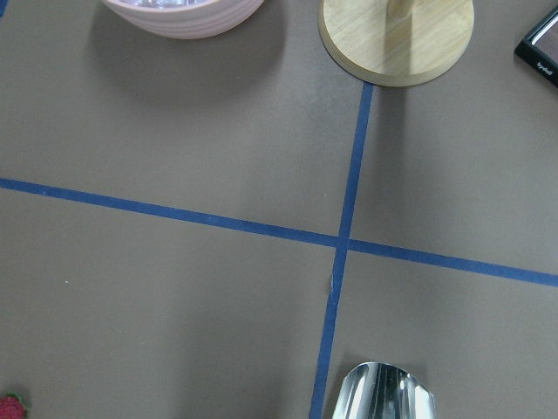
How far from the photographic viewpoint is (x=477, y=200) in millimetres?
372

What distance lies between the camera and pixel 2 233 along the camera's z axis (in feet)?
1.264

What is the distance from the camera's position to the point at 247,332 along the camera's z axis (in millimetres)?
359

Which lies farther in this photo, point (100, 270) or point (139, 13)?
point (100, 270)

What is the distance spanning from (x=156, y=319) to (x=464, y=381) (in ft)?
0.900

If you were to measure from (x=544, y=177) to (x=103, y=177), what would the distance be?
41.9cm

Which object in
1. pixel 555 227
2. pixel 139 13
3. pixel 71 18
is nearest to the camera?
pixel 139 13

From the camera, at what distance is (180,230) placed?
37.9 cm

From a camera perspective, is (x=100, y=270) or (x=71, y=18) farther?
(x=71, y=18)

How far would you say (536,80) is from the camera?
1.285ft

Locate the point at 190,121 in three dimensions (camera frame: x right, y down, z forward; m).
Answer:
(-0.088, -0.085, 0.399)

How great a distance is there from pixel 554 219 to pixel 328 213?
0.206 meters

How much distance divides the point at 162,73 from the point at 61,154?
0.421ft

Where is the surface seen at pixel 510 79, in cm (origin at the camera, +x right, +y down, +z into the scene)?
(22.7, -12.6, 39.3)

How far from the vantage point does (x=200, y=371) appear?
35.4 centimetres

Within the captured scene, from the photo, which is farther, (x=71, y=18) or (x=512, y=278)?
(x=71, y=18)

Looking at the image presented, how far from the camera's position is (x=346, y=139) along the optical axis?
38.9 centimetres

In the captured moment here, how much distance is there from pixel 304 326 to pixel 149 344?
14.0cm

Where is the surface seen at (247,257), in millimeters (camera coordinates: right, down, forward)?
(-30, 45, 371)

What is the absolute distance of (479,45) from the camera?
0.402m

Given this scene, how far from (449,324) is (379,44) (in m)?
0.269

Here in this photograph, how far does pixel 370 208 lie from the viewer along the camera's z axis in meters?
0.375

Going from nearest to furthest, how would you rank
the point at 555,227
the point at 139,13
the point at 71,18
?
1. the point at 139,13
2. the point at 555,227
3. the point at 71,18
